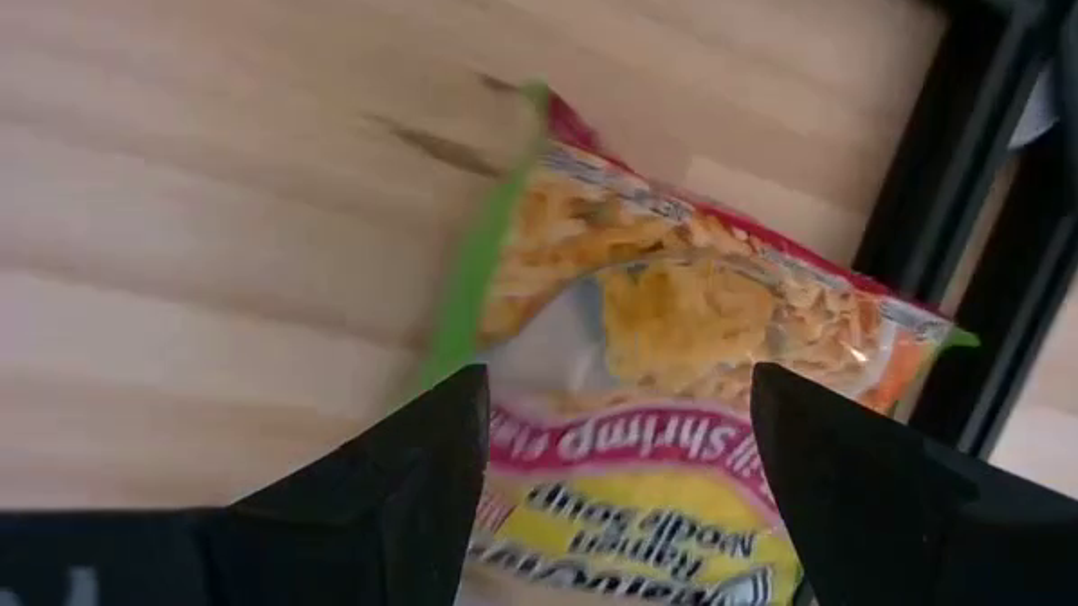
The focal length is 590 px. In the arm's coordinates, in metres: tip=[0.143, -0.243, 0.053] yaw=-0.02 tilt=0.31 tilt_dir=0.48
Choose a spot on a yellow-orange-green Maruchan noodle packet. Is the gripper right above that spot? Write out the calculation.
Yellow-orange-green Maruchan noodle packet: pixel (694, 325)
Spot straight below the gripper: (589, 347)
Error right in the image ≈ 0.025 m
Error up in the image ≈ 0.004 m
Image right, in the arm's axes = (cos(yaw), sin(yaw)) = (cos(-0.02), sin(-0.02)) = (1.000, -0.020)
Image up, in the arm's axes = (-sin(yaw), cos(yaw)) = (0.020, 1.000)
Move = error right · image right + error up · image up = 0.025 · (1.000, -0.020) + 0.004 · (0.020, 1.000) = (0.025, 0.004) m
Target = tip + move = (0.143, -0.243) + (0.025, 0.004) = (0.168, -0.239) m
Distance to move = √(0.025² + 0.004²) = 0.025 m
Lined up (within 0.02 m)? 0.025 ≥ 0.02, so no
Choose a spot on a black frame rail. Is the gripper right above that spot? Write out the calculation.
Black frame rail: pixel (938, 192)
Spot straight below the gripper: (589, 347)
Error right in the image ≈ 0.134 m
Error up in the image ≈ 0.031 m
Image right, in the arm's axes = (cos(yaw), sin(yaw)) = (cos(-0.02), sin(-0.02)) = (1.000, -0.020)
Image up, in the arm's axes = (-sin(yaw), cos(yaw)) = (0.020, 1.000)
Move = error right · image right + error up · image up = 0.134 · (1.000, -0.020) + 0.031 · (0.020, 1.000) = (0.135, 0.028) m
Target = tip + move = (0.143, -0.243) + (0.135, 0.028) = (0.278, -0.215) m
Distance to move = √(0.135² + 0.028²) = 0.138 m
Lined up (within 0.02 m)? 0.138 ≥ 0.02, so no
